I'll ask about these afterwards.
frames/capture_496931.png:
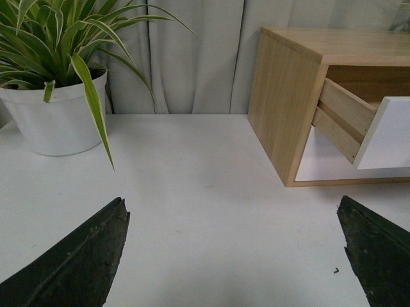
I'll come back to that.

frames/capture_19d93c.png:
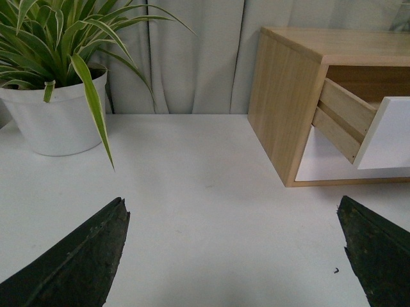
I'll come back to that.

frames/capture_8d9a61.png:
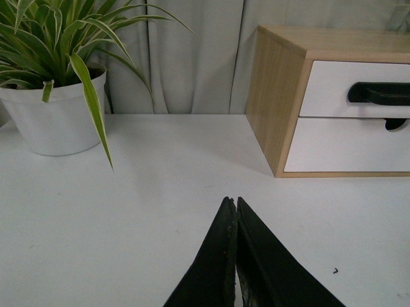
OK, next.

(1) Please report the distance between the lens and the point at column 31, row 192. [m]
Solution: The camera is 0.389 m from the point at column 31, row 192.
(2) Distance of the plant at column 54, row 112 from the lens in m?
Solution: Around 0.405 m.
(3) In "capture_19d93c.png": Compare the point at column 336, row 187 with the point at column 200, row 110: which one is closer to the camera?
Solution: The point at column 336, row 187 is closer.
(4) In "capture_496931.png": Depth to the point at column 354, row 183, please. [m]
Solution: Its depth is about 0.431 m.
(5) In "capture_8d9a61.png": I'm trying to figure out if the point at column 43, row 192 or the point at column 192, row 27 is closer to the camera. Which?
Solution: The point at column 43, row 192.
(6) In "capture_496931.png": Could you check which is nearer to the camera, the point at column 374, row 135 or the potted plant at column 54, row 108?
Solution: Should be the point at column 374, row 135.
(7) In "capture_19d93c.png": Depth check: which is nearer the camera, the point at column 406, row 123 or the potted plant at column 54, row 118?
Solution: The point at column 406, row 123 sits closer.
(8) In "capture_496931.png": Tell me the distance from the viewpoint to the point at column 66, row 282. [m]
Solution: 0.063 m, roughly.
